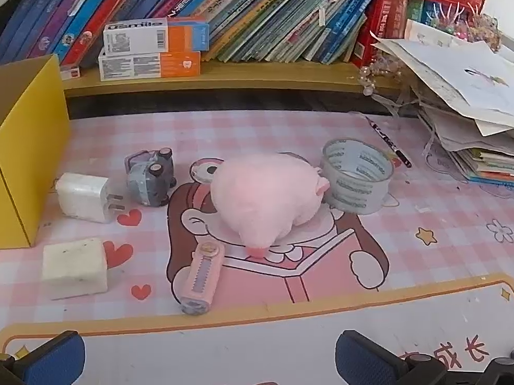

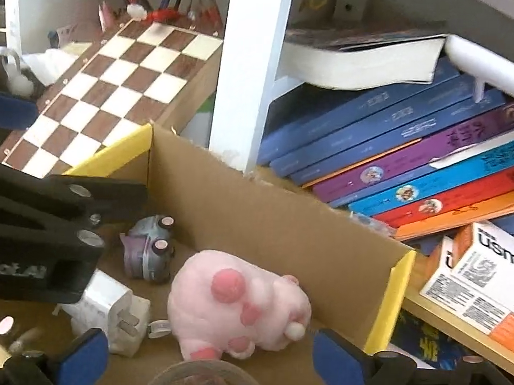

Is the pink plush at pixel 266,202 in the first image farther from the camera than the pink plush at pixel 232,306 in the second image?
Yes
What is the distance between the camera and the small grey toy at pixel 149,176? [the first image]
~36.9cm
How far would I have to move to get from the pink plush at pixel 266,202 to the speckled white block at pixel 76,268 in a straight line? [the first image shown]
~16.3cm
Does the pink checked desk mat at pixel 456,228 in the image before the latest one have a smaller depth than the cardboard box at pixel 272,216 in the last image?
No
